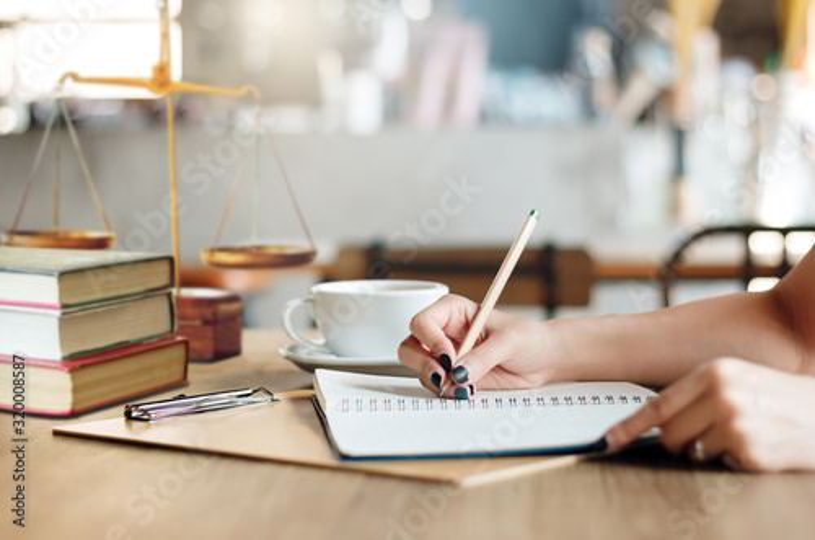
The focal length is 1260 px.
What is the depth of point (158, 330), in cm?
89.6
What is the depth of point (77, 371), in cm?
81.4
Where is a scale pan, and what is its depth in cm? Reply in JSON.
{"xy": [258, 256], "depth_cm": 101.5}
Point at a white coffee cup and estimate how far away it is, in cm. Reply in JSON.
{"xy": [362, 315], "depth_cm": 90.7}
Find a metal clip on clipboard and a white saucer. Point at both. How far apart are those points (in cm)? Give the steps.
Metal clip on clipboard: pixel (198, 403), depth ≈ 80.1 cm
White saucer: pixel (343, 362), depth ≈ 89.5 cm
Gap in the image plane ≈ 9.0 cm
Depth gap = 89.5 - 80.1 = 9.4 cm
Distance = √(gap in the image plane² + depth gap²) = √(9.0² + 9.4²) = 13.0 cm
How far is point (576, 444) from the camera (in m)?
0.701
